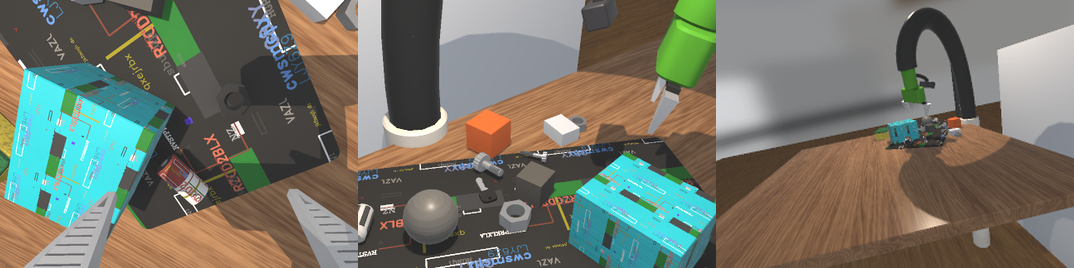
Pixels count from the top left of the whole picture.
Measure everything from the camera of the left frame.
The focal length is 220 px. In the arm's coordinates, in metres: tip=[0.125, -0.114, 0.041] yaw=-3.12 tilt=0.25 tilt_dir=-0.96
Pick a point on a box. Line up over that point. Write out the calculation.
Box: pixel (80, 140)
Where the gripper would land: (207, 125)
Offset right in the image ≈ -0.085 m
Offset up in the image ≈ 0.013 m (measured parallel to the ground, though from here the point appears below the landing spot)
Image right, in the arm's axes = (cos(yaw), sin(yaw)) = (cos(-3.12), sin(-3.12)) = (-1.000, -0.022)
Image up, in the arm's axes = (-sin(yaw), cos(yaw)) = (0.022, -1.000)
Move = offset right * image right + offset up * image up = -0.085 * (-1.000, -0.022) + 0.013 * (0.022, -1.000) = (0.085, -0.011) m
Target = tip + move = (0.125, -0.114) + (0.085, -0.011) = (0.210, -0.125) m
Length of the move = sqrt(0.085^2 + (-0.011)^2) = 0.086 m
Already lined up (within 0.02 m)? 0.086 >= 0.02, so no
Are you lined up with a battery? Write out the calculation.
Battery: pixel (182, 180)
Where the gripper would land: (207, 125)
Offset right in the image ≈ -0.022 m
Offset up in the image ≈ -0.048 m
Image right, in the arm's axes = (cos(yaw), sin(yaw)) = (cos(-3.12), sin(-3.12)) = (-1.000, -0.022)
Image up, in the arm's axes = (-sin(yaw), cos(yaw)) = (0.022, -1.000)
Move = offset right * image right + offset up * image up = -0.022 * (-1.000, -0.022) + (-0.048) * (0.022, -1.000) = (0.021, 0.048) m
Target = tip + move = (0.125, -0.114) + (0.021, 0.048) = (0.146, -0.066) m
Length of the move = sqrt(0.021^2 + 0.048^2) = 0.052 m
Lined up (within 0.02 m)? 0.052 >= 0.02, so no
